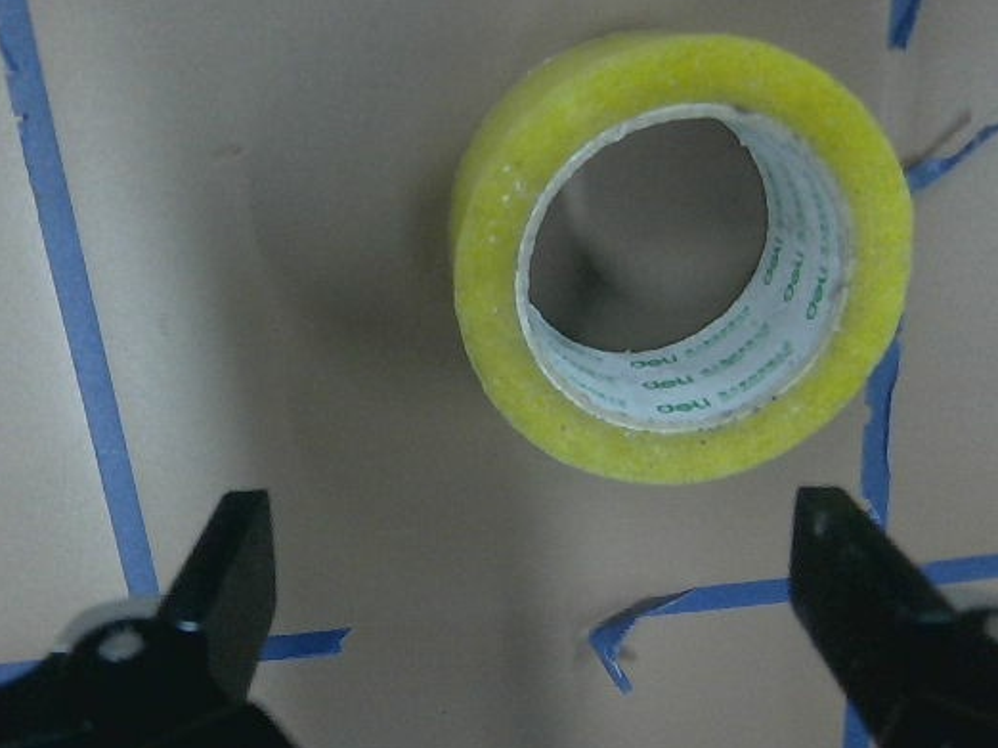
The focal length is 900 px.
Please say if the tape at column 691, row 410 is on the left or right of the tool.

right

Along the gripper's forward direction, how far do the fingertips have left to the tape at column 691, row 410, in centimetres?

7.6 centimetres

